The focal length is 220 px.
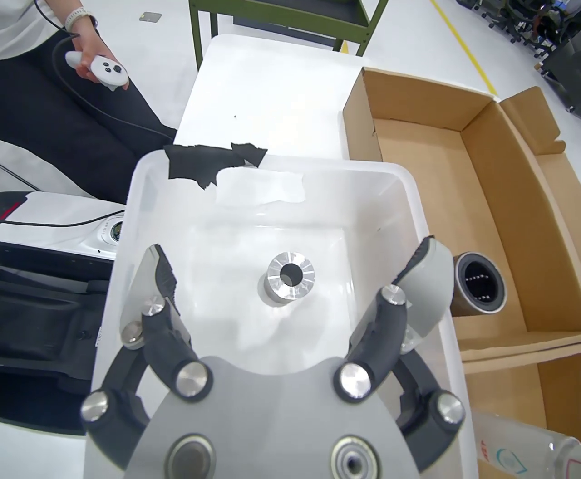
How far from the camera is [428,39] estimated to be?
1.714m

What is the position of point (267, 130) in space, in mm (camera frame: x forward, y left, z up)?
(290, 22, 135)

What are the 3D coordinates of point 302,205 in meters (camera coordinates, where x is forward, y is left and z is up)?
(0.206, -0.018, 0.025)

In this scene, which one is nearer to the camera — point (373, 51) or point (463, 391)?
point (463, 391)

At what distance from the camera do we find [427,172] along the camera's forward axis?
292 mm

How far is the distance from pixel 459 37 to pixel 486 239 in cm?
285.5

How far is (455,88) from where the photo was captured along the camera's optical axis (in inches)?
10.60

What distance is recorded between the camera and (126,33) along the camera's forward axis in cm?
123.6

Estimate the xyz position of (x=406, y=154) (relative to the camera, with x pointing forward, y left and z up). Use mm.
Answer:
(299, -174, 109)

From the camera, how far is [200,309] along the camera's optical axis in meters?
0.196

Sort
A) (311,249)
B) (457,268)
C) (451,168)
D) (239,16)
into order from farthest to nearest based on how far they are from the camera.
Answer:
(239,16) > (451,168) > (311,249) > (457,268)

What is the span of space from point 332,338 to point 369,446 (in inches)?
6.63

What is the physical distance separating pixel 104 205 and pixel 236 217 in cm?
43.0

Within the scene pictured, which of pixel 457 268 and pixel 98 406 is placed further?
pixel 457 268

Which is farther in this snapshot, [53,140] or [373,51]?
[373,51]

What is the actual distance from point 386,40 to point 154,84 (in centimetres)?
173.4

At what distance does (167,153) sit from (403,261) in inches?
7.18

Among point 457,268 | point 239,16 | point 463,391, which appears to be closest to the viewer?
point 463,391

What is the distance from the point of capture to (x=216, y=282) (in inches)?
8.13

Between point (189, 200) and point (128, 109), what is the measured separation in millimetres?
483

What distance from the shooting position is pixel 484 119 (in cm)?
29.2

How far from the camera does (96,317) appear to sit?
46.2 cm

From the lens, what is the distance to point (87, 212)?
1.499ft
